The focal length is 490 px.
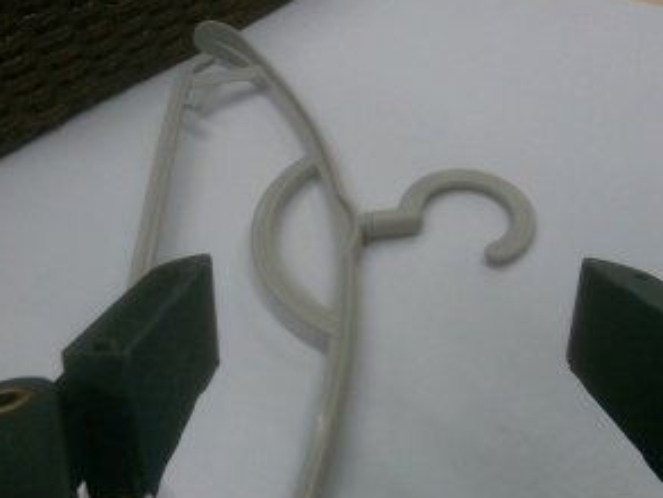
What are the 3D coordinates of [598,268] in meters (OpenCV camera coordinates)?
(0.050, 0.004, 0.091)

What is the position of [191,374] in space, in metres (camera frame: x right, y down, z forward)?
(-0.024, 0.022, 0.085)

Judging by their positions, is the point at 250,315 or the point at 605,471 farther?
the point at 250,315

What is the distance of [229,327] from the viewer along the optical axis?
0.21m

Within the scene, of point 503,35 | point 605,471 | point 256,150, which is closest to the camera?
point 605,471

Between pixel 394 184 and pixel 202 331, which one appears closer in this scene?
pixel 202 331

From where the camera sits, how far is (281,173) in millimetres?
265

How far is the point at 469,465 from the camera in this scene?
166 millimetres

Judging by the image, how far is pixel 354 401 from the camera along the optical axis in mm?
186

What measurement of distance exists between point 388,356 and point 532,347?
5.7 centimetres

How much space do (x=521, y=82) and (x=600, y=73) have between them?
2.00 inches

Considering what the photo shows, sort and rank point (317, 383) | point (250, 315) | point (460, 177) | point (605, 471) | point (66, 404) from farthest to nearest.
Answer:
point (460, 177)
point (250, 315)
point (317, 383)
point (605, 471)
point (66, 404)

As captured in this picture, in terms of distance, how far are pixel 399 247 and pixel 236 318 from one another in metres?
0.08

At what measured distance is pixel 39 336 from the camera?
223mm

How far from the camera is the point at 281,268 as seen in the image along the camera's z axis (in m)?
0.23

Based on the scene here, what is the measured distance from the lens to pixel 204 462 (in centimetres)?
17.8

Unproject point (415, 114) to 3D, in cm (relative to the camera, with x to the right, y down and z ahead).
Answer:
(5.2, -8.3, 30.1)

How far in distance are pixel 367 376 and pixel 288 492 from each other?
50 mm

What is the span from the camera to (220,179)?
28.0 centimetres

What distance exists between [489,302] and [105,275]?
0.18 m

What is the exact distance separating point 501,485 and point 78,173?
11.01 inches

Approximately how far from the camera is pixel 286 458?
0.17m
